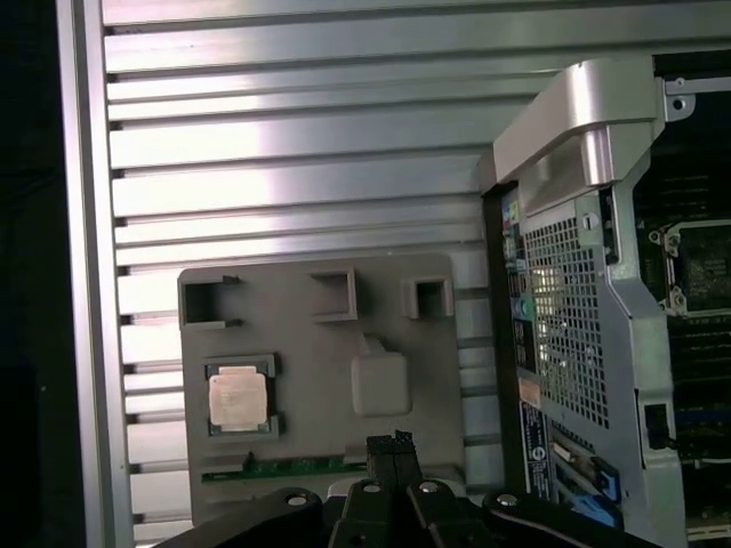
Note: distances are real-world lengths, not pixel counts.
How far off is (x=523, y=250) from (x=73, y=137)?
366 millimetres

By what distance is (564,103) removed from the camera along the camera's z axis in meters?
0.214

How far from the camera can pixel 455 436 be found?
0.361 metres

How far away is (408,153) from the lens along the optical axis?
0.373 meters

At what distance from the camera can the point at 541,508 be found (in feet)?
0.339

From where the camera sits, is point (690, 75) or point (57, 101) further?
point (57, 101)

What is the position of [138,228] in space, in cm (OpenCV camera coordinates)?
(-18.3, -4.1, 36.7)

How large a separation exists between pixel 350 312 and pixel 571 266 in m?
0.148

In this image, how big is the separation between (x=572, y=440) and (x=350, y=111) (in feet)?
0.953

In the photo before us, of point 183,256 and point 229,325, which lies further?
point 183,256

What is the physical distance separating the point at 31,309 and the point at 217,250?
1.118 metres

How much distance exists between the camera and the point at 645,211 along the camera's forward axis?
0.354 metres

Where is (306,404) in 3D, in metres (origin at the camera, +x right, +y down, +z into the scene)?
(-0.045, 0.100, 0.359)

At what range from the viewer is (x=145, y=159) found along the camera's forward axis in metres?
0.368

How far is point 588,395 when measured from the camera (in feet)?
0.795

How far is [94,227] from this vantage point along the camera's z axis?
0.366m

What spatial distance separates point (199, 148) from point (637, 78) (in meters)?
0.308

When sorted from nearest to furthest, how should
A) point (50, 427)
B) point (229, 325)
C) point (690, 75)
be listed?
point (690, 75), point (229, 325), point (50, 427)

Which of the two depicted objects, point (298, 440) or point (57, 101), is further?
point (57, 101)

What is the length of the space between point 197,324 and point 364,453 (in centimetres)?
16.0

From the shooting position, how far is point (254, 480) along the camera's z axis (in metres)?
0.330

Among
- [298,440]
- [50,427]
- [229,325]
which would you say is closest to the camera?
[229,325]

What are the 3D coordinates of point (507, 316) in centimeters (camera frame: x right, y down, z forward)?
(11.2, 3.0, 35.2)
